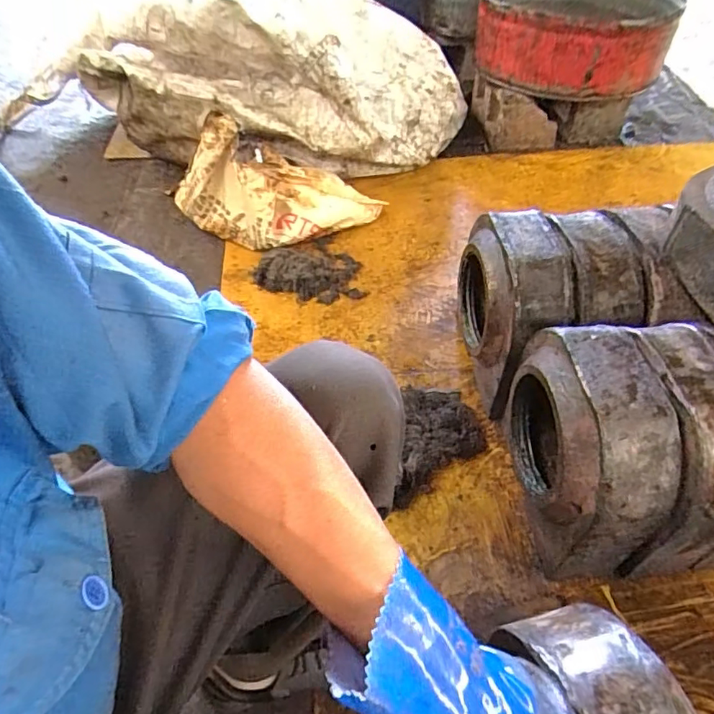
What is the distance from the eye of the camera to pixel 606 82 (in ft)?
4.905

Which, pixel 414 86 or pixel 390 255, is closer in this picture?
pixel 390 255

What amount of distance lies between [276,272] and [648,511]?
2.865 feet

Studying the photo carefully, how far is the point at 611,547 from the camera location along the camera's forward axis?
0.682 m

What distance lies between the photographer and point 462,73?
2.003m

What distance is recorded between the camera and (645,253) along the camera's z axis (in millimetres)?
818

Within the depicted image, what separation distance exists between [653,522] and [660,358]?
0.202 m

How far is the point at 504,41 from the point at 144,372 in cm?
169.6

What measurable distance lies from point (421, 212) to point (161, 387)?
4.065 feet

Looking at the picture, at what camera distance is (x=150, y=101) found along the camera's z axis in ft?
4.369

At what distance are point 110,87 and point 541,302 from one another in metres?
1.315

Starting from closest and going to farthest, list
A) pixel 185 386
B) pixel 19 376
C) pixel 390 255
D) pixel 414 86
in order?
pixel 19 376, pixel 185 386, pixel 390 255, pixel 414 86

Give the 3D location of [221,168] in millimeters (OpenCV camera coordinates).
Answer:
(-318, -441, 1228)

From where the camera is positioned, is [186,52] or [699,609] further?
[186,52]

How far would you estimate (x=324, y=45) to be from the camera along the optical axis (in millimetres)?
1225

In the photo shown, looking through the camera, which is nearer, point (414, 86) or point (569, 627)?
point (569, 627)

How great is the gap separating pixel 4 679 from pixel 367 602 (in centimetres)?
17.3

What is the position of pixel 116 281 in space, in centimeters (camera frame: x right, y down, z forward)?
(-12.8, -4.0, 27.8)

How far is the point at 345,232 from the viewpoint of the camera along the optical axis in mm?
1351

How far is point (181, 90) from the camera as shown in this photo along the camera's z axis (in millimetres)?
1292

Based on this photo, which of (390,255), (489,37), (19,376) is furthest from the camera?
(489,37)

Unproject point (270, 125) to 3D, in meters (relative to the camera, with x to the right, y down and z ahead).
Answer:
(-0.219, -0.589, 1.333)

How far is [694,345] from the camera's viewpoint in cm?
67.5
